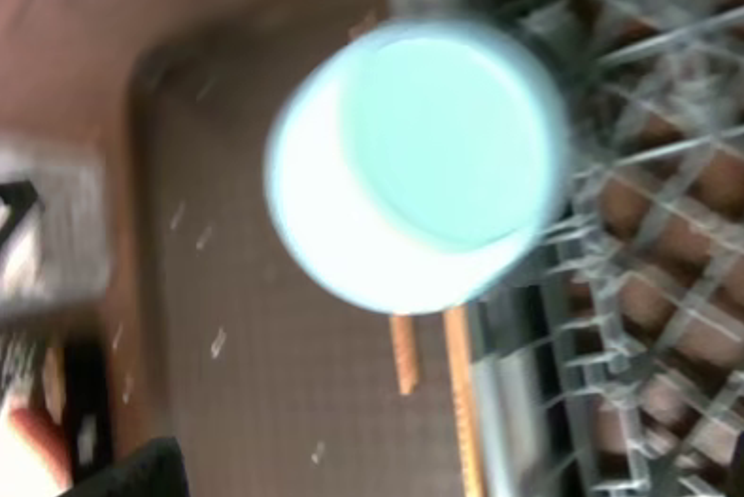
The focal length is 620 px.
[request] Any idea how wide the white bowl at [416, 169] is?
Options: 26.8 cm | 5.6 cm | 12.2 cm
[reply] 12.2 cm
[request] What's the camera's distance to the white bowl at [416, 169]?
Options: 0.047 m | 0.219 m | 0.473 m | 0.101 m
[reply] 0.219 m
